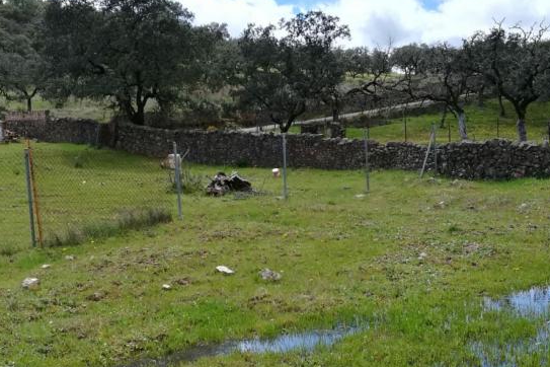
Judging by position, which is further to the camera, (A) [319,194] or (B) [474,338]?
(A) [319,194]

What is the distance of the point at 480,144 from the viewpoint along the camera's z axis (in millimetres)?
17946

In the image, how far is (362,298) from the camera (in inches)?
266

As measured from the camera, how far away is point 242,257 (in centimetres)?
898

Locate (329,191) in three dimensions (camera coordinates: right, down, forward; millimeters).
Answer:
(1586, 229, 16794)

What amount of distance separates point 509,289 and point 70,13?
2353 centimetres

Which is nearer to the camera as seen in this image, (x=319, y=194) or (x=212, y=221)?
(x=212, y=221)

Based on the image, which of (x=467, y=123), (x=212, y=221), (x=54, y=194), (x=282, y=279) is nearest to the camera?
(x=282, y=279)

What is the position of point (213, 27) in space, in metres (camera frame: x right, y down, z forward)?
(-3.39, -8.50, 32.29)

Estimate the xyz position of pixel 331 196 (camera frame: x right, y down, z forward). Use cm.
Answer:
(155, 35, 1585)

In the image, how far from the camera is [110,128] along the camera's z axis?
28.4 metres

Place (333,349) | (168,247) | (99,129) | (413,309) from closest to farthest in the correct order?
(333,349) < (413,309) < (168,247) < (99,129)

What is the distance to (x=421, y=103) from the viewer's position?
136 feet

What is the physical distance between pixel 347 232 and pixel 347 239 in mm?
593

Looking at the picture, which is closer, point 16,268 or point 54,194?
point 16,268

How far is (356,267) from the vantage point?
8.19m

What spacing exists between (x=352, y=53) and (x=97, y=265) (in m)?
33.3

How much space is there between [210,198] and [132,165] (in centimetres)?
890

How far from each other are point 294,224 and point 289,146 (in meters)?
11.9

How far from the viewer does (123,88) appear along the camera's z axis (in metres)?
26.4

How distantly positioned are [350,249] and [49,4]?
21504 millimetres

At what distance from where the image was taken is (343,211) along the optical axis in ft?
41.7

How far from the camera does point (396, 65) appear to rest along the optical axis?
41.5m
